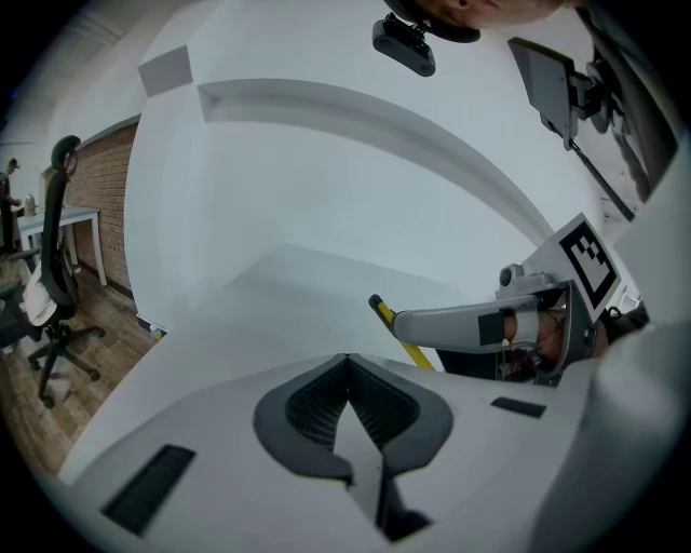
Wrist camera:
Prompt: Would the surface at (319, 138) be farther from the viewpoint than the surface at (466, 229)? Yes or no?
Response: no

Prompt: Is it the case that the surface at (452, 170) is closer to the camera than the surface at (200, 309)? Yes or no?
Response: no

Prompt: Let me know the depth of the surface at (396, 244). Roughly is fine.
Response: 32 inches

Prompt: depth from camera for the surface at (353, 252)
Roughly is fine.
Response: 32 inches

Prompt: Determine the distance from the surface at (208, 237) to the surface at (452, 170). Roughly is fine.
Response: 54 inches

Prompt: Estimate the real-world distance between the surface at (396, 244) and the surface at (466, 229). Roughly is fine.
Response: 18 inches

Prompt: Estimate how far from the lens the surface at (208, 237) is. Roughly is fine.
Response: 29 inches

Prompt: Using depth, how far is the surface at (200, 309) from the surface at (319, 138)? Roughly is fine.
Response: 31 inches

